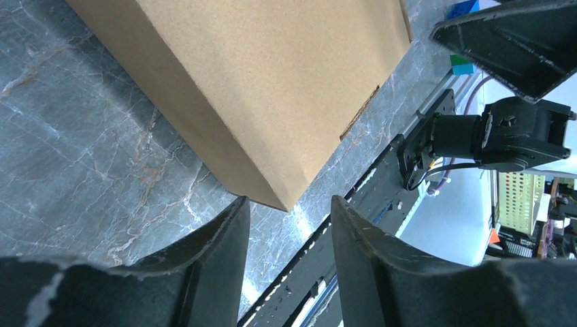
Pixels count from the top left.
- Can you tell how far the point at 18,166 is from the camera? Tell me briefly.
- Roughly 0.129 m from the viewpoint.
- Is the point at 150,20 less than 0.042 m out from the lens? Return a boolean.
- false
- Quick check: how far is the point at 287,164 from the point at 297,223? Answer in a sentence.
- That's roughly 0.116 m.
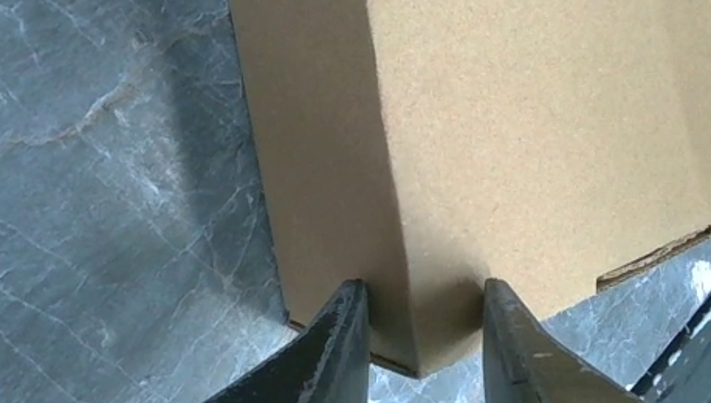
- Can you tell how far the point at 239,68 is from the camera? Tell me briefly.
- Roughly 0.178 m from the viewpoint.
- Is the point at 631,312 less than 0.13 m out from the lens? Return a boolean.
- false
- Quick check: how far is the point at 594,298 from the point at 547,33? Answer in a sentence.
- That's roughly 0.151 m.
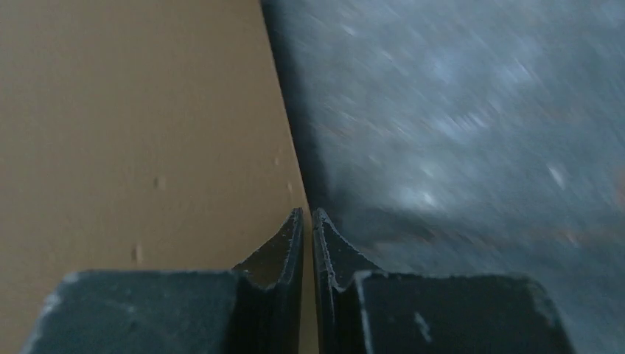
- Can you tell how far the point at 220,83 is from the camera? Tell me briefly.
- Roughly 0.153 m from the viewpoint.
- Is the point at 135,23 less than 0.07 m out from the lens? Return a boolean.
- false
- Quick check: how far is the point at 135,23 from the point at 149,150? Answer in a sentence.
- That's roughly 0.060 m.
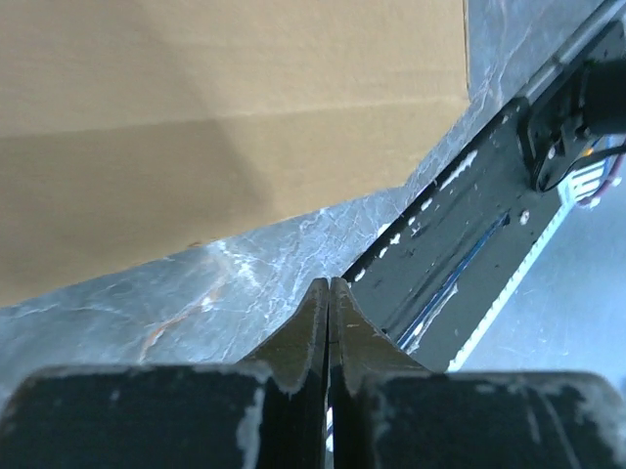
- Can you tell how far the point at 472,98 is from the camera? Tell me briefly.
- Roughly 0.278 m from the viewpoint.
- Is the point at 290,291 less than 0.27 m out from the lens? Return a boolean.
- true
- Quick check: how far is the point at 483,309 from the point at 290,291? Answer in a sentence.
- That's roughly 0.174 m.
